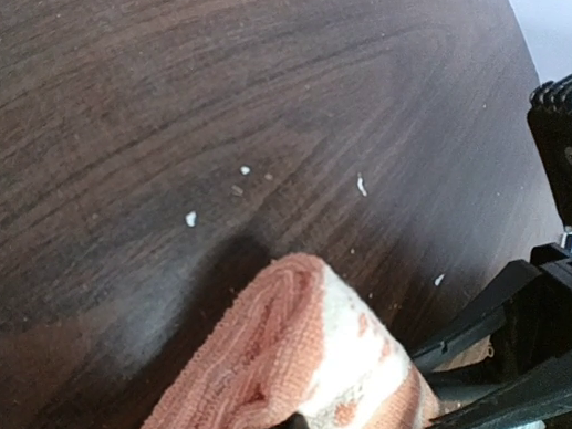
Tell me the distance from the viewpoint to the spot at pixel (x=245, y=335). 8.6 cm
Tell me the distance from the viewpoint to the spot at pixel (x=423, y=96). 16.9 cm
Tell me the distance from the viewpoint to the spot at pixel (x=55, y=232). 7.2 cm
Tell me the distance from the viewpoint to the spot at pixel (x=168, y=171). 9.0 cm
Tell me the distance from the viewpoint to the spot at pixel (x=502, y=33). 28.6 cm
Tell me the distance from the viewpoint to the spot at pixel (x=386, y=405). 10.1 cm
